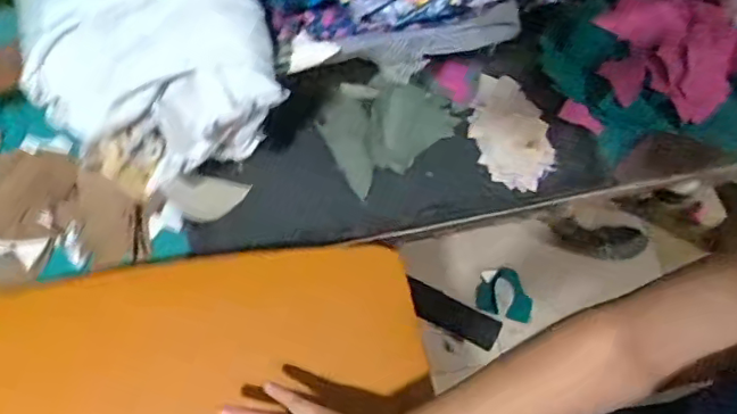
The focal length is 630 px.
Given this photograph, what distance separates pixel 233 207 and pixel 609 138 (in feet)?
1.647

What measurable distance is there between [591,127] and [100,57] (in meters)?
0.626

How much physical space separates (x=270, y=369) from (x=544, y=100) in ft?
1.664

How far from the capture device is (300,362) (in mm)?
622

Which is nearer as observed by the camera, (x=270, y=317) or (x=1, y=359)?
(x=270, y=317)

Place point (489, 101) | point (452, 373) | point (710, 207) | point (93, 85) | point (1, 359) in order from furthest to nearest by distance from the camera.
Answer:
point (710, 207) > point (452, 373) > point (489, 101) > point (1, 359) > point (93, 85)

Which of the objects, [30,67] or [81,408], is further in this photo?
[81,408]

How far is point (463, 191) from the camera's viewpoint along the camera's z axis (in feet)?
2.651

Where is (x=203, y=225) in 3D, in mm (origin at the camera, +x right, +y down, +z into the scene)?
(-202, 23, 774)

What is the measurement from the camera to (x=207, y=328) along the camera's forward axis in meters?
0.661

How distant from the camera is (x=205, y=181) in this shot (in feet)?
2.561

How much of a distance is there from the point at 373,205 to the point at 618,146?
340 millimetres

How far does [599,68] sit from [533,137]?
16.1 centimetres

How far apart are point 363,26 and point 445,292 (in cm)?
92.5

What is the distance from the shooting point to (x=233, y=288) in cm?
65.0

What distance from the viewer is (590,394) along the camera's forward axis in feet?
1.347

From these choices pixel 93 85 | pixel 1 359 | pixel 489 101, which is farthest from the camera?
pixel 489 101

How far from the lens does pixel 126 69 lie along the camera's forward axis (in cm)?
48.4

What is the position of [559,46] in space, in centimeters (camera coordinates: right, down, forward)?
(26.2, -22.1, 87.3)

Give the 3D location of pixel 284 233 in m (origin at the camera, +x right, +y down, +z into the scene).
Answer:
(-0.104, 0.033, 0.788)

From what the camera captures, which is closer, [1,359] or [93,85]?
[93,85]

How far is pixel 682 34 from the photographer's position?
88.3 cm

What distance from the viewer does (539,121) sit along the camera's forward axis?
83.9 cm
